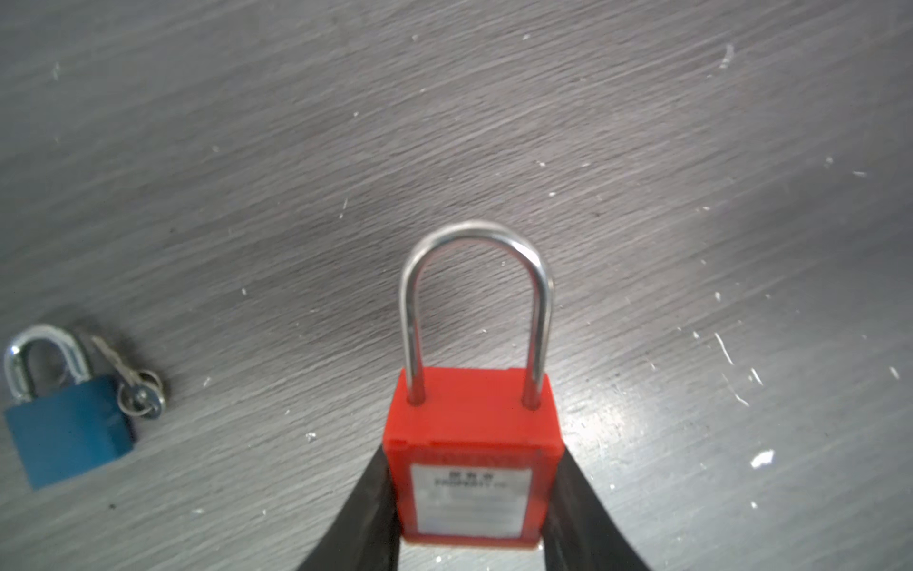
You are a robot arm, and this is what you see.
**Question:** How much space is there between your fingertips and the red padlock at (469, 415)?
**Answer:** That's about 2.9 centimeters.

